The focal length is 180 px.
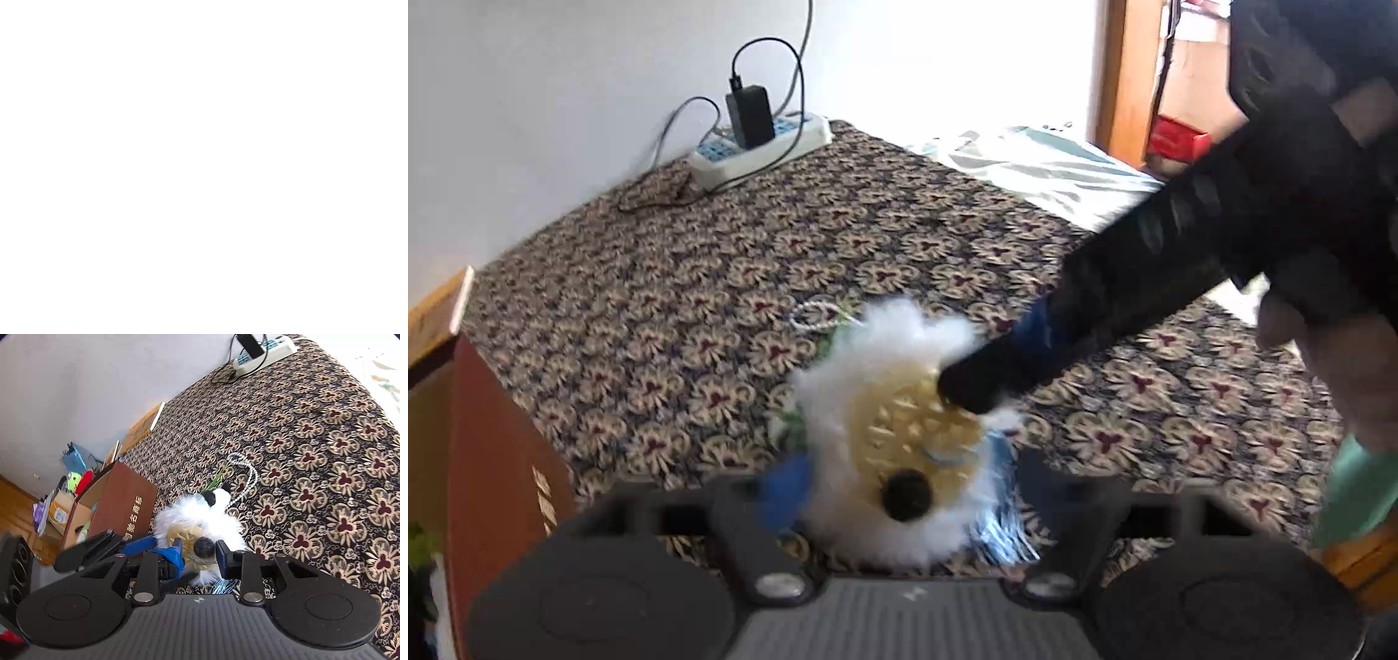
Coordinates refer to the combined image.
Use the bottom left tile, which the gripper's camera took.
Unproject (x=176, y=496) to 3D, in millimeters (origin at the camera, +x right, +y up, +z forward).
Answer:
(-43, 1, 328)

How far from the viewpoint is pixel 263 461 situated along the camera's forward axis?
237 mm

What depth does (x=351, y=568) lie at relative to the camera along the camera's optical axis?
0.371 ft

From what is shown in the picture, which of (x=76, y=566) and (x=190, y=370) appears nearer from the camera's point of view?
(x=76, y=566)

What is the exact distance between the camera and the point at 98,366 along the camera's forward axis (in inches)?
20.64

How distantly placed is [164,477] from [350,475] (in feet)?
1.119

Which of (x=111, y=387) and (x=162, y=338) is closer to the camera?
(x=162, y=338)

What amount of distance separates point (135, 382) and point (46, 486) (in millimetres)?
1701

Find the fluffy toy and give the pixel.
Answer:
(200, 519)

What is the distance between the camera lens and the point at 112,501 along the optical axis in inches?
11.56

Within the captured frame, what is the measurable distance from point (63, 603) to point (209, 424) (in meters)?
0.383

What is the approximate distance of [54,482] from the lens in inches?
54.79

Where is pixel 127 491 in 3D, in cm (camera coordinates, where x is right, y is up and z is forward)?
(-13.3, 0.9, 32.3)

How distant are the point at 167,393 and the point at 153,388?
5.9 cm

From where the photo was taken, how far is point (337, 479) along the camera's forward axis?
6.12 inches

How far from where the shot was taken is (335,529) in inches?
5.49

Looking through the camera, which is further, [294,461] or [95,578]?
[294,461]

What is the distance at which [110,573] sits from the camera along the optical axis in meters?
0.066

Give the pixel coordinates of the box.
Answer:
(120, 507)
